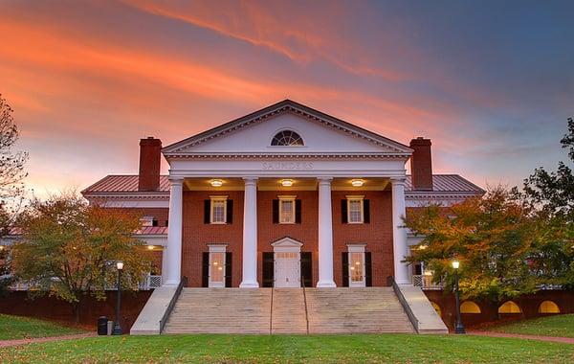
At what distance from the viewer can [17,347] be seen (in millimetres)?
22125

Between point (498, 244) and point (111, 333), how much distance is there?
20238 mm

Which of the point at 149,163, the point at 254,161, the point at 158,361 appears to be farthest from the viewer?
the point at 149,163

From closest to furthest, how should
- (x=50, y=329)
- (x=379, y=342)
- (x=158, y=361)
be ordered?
(x=158, y=361) → (x=379, y=342) → (x=50, y=329)

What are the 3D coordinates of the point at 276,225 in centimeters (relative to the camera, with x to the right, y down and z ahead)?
(-70, 303, 4500)

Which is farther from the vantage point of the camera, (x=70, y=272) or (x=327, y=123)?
(x=327, y=123)

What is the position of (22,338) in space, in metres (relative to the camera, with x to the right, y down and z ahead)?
(-11.07, 6.55, 27.02)

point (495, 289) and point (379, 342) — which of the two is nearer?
point (379, 342)

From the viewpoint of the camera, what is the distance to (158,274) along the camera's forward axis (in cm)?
4228

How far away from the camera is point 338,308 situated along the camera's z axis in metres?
34.4

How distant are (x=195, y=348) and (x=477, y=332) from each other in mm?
15473

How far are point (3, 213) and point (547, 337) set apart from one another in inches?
986

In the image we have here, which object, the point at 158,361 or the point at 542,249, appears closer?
the point at 158,361

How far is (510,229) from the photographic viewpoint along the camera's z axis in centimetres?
3359

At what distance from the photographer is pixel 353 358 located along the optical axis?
717 inches

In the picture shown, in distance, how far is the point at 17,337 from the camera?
27141 mm

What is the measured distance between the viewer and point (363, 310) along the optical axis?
34.0 m

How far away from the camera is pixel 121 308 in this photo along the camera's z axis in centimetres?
3756

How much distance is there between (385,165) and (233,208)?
36.1 feet

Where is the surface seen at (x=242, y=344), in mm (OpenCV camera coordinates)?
(-1543, 5624, 22391)

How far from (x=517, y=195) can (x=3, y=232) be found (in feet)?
87.4

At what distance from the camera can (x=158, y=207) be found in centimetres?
4972

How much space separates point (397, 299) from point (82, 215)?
18.3 m
